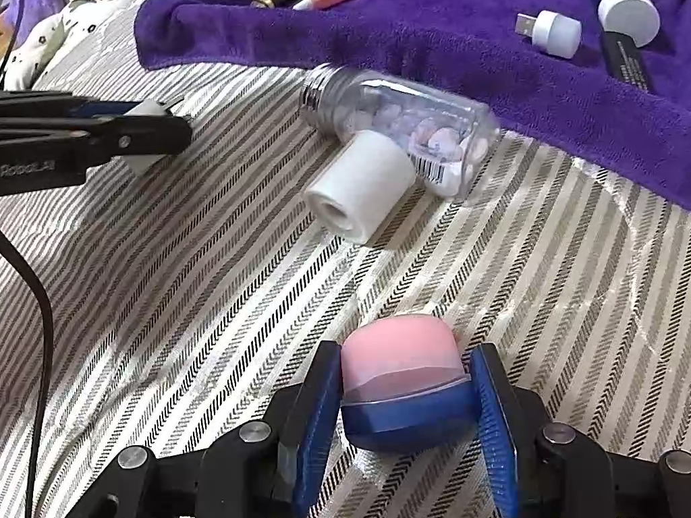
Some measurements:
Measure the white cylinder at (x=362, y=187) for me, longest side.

Tip to tip, the white cylinder at (x=362, y=187) measures about 40 mm.

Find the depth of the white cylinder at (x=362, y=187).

The white cylinder at (x=362, y=187) appears at a camera distance of 136 mm.

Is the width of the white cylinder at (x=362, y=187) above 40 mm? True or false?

false

